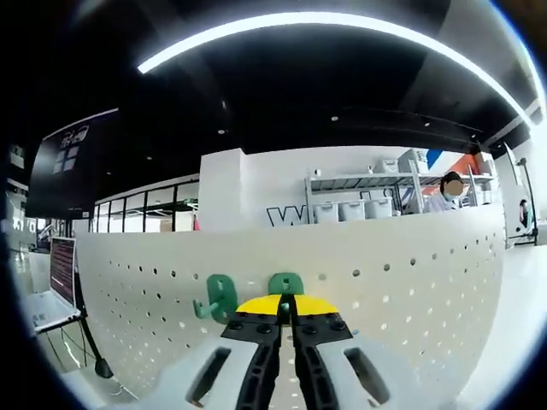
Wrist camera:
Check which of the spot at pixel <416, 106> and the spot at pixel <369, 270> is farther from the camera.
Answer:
spot at pixel <416, 106>
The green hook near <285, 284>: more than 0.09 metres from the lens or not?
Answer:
Yes
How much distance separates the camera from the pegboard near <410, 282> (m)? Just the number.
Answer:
0.11
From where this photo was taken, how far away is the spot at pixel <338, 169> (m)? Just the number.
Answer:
2.66
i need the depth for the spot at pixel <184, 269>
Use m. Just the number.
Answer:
0.13
